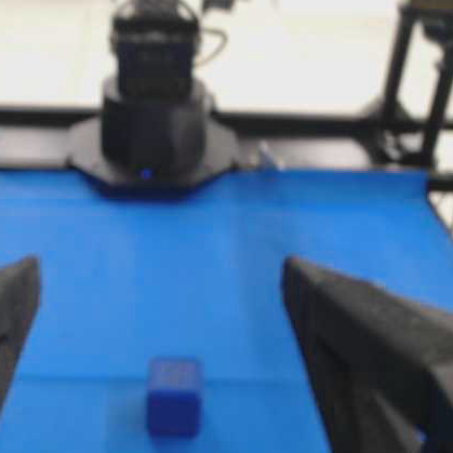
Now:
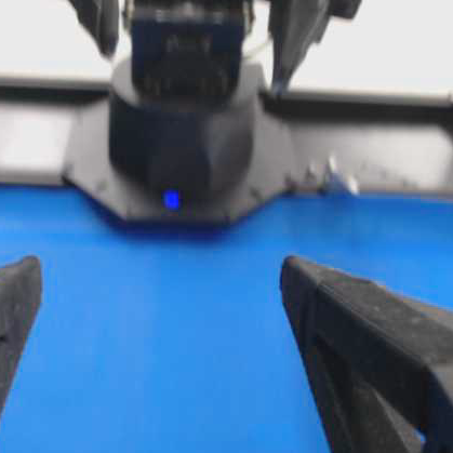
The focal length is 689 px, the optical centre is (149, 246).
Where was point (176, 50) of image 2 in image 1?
[147, 61]
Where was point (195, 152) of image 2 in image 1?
[163, 137]
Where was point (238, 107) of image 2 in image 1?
[193, 103]
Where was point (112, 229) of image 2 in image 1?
[104, 198]
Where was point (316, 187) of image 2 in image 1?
[253, 166]
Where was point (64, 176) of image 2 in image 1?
[67, 162]
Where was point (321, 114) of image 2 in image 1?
[261, 129]
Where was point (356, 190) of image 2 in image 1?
[284, 167]
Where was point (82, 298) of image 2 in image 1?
[83, 236]
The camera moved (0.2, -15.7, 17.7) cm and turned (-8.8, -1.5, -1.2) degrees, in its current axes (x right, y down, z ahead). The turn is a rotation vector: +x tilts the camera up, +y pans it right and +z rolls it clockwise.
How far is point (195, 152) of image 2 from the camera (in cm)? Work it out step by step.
Match in image 1: (163, 137)
Lens distortion: small
Without the rotation = (163, 137) rotated by (8.8, 1.5, 1.2) degrees = (185, 25)
Shift in y = 25 - 152 = -127 px
Pixels from centre = 25 - 246 = -221 px
Depth = (focal length * move down - pixels from centre * move ahead) / shift = (689 * (-15.7) - (-221) * 17.7) / (-127) = (-10817.3 - (-3911.7)) / (-127) = -6905.6 / (-127) = 54.4 cm
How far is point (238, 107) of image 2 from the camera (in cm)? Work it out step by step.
Match in image 1: (193, 103)
Lens distortion: small
Without the rotation = (193, 103) rotated by (8.8, 1.5, 1.2) degrees = (218, -11)
Shift in y = -11 - 107 = -118 px
Pixels from centre = -11 - 246 = -257 px
Depth = (focal length * move down - pixels from centre * move ahead) / shift = (689 * (-15.7) - (-257) * 17.7) / (-118) = (-10817.3 - (-4548.9)) / (-118) = -6268.4 / (-118) = 53.1 cm
